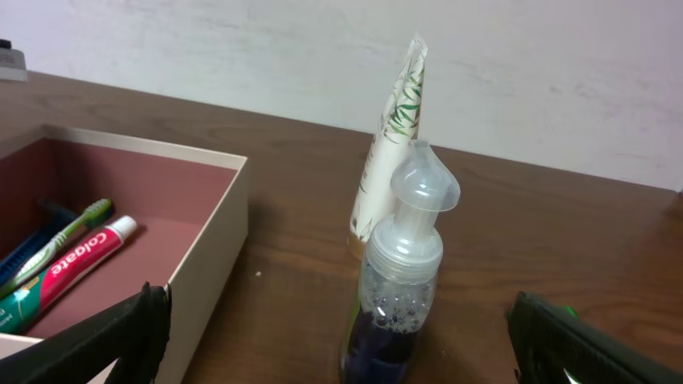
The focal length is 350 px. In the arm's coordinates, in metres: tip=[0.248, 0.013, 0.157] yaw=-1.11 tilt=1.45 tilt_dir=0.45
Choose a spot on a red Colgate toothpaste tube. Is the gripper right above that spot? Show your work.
Red Colgate toothpaste tube: at (22, 305)
Going straight down, the gripper lands: below the picture
Gap right in the picture: about -0.205 m
Gap up in the picture: about 0.095 m
Picture right, in the arm's axes = (cos(yaw), sin(yaw)) = (cos(-1.11), sin(-1.11)) = (0.445, -0.896)
Picture up, in the arm's axes = (-sin(yaw), cos(yaw)) = (0.896, 0.445)
Move = gap right * picture right + gap up * picture up = -0.205 * (0.445, -0.896) + 0.095 * (0.896, 0.445) = (-0.006, 0.226) m
New position = tip + move = (0.248, 0.013) + (-0.006, 0.226) = (0.242, 0.239) m
Length of the move = sqrt((-0.006)^2 + 0.226^2) = 0.226 m
Lined up (within 0.02 m)? 0.226 >= 0.02, so no
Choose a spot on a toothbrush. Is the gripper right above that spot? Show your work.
Toothbrush: at (98, 212)
Going straight down, the gripper lands: below the picture
Gap right in the picture: about -0.208 m
Gap up in the picture: about 0.190 m
Picture right, in the arm's axes = (cos(yaw), sin(yaw)) = (cos(-1.11), sin(-1.11)) = (0.445, -0.896)
Picture up, in the arm's axes = (-sin(yaw), cos(yaw)) = (0.896, 0.445)
Move = gap right * picture right + gap up * picture up = -0.208 * (0.445, -0.896) + 0.190 * (0.896, 0.445) = (0.078, 0.271) m
New position = tip + move = (0.248, 0.013) + (0.078, 0.271) = (0.326, 0.284) m
Length of the move = sqrt(0.078^2 + 0.271^2) = 0.282 m
Lined up (within 0.02 m)? 0.282 >= 0.02, so no
